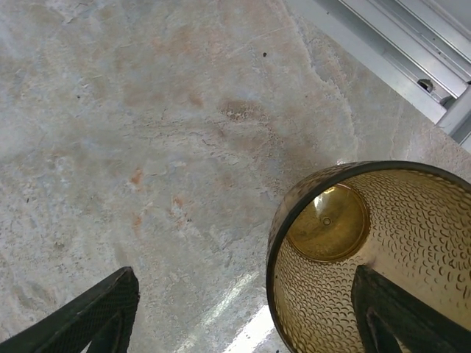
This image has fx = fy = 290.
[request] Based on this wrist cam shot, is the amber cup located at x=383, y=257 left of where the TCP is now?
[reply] nope
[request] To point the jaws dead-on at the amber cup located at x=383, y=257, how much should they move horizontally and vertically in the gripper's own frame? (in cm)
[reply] right by 7.0; down by 2.6
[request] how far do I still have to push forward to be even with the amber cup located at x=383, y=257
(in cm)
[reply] 4.1
